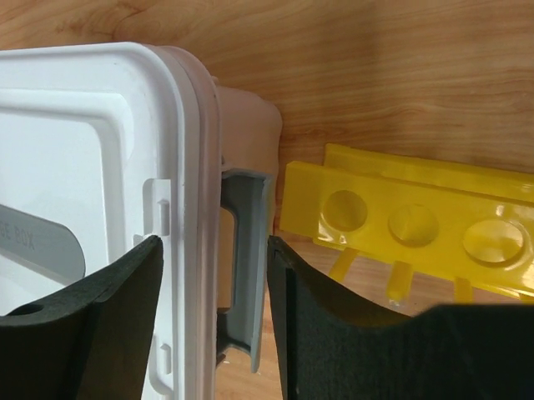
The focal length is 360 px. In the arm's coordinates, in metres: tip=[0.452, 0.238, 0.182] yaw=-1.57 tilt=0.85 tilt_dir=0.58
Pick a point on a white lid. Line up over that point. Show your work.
White lid: pixel (53, 131)
Spot straight below the gripper: (258, 223)
Gap right in the image ≈ -0.089 m
Gap up in the image ≈ 0.046 m
Image right, in the arm's axes = (cos(yaw), sin(yaw)) = (cos(-1.57), sin(-1.57)) = (0.001, -1.000)
Image up, in the arm's axes = (-sin(yaw), cos(yaw)) = (1.000, 0.001)
Move = gap right × image right + gap up × image up = -0.089 × (0.001, -1.000) + 0.046 × (1.000, 0.001) = (0.046, 0.089) m
New position = tip + move = (0.452, 0.238) + (0.046, 0.089) = (0.498, 0.327) m
Distance to move = √(0.046² + 0.089²) = 0.100 m
Lined up to begin with (within 0.02 m)? 0.100 ≥ 0.02, so no
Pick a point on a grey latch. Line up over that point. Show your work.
Grey latch: pixel (245, 183)
Spot straight below the gripper: (258, 223)
Gap right in the image ≈ -0.007 m
Gap up in the image ≈ 0.021 m
Image right, in the arm's axes = (cos(yaw), sin(yaw)) = (cos(-1.57), sin(-1.57)) = (0.001, -1.000)
Image up, in the arm's axes = (-sin(yaw), cos(yaw)) = (1.000, 0.001)
Move = gap right × image right + gap up × image up = -0.007 × (0.001, -1.000) + 0.021 × (1.000, 0.001) = (0.021, 0.007) m
New position = tip + move = (0.452, 0.238) + (0.021, 0.007) = (0.473, 0.245) m
Distance to move = √(0.021² + 0.007²) = 0.022 m
Lined up to begin with (within 0.02 m)? 0.022 ≥ 0.02, so no
